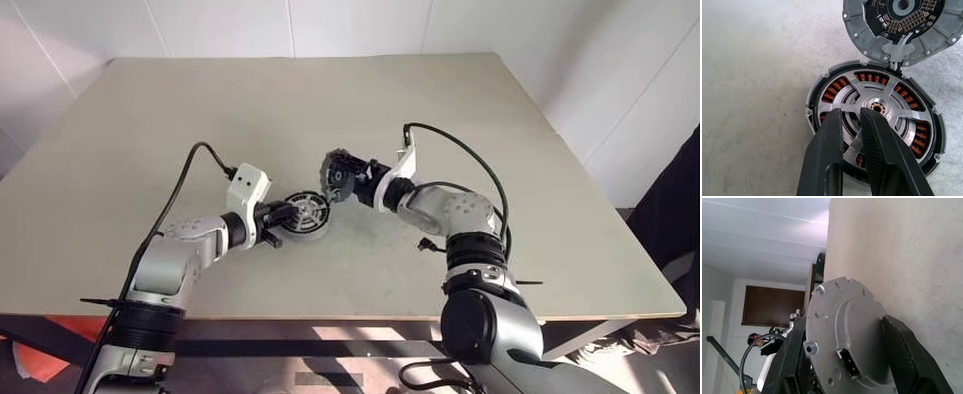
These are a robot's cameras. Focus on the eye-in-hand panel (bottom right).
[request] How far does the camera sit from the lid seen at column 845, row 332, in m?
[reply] About 0.08 m from the camera.
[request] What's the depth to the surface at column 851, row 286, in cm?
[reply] Depth: 10 cm.
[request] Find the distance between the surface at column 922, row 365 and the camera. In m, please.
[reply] The surface at column 922, row 365 sits about 0.06 m away.
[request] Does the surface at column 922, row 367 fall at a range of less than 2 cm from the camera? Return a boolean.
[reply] False
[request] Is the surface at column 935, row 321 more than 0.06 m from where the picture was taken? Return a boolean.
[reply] True
